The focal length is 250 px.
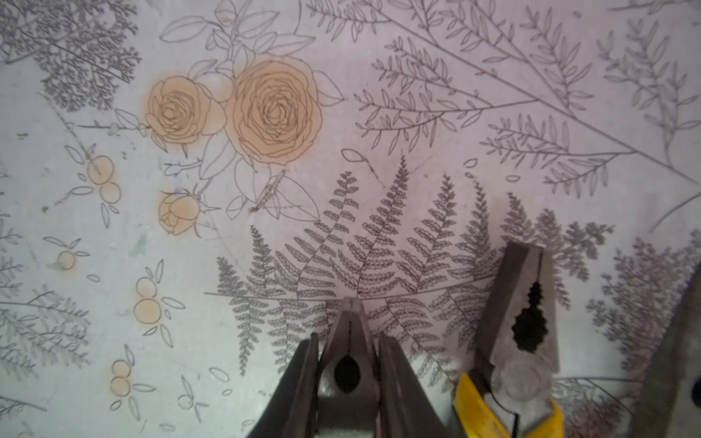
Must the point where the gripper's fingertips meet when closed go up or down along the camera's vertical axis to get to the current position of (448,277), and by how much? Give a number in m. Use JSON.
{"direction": "up", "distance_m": 0.027}

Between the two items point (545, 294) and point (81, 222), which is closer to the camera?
point (545, 294)

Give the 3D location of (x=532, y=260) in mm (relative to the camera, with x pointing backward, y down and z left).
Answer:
(-84, 15, -64)

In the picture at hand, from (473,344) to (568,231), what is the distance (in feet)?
0.18

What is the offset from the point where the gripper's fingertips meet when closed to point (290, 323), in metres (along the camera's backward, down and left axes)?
(-0.009, -0.008, 0.024)

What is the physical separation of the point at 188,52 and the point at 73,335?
125 millimetres

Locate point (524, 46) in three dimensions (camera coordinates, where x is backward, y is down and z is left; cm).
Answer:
(-9.3, -6.0, -6.8)

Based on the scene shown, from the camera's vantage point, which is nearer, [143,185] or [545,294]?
[545,294]

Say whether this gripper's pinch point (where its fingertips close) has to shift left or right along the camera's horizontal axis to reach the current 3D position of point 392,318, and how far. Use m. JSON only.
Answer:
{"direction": "right", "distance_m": 0.019}

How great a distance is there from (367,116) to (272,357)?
10.2 cm

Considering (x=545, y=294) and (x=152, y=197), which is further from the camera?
(x=152, y=197)

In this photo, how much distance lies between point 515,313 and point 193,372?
5.16 inches

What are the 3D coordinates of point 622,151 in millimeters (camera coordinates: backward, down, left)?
(-93, -22, -105)

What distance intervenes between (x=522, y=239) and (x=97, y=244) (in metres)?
0.18

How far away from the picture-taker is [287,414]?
62 mm

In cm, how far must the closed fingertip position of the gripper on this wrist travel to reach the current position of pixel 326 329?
1.3

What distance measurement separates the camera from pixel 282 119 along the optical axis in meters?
0.10

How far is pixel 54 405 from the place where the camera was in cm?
11.2

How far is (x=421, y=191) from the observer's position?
9.9cm

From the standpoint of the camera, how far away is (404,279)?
0.331 feet

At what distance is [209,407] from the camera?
108mm

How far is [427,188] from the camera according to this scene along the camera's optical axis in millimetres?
98

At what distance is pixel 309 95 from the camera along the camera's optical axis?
100 mm

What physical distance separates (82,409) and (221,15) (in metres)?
0.17

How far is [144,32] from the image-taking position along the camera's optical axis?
10.2 cm
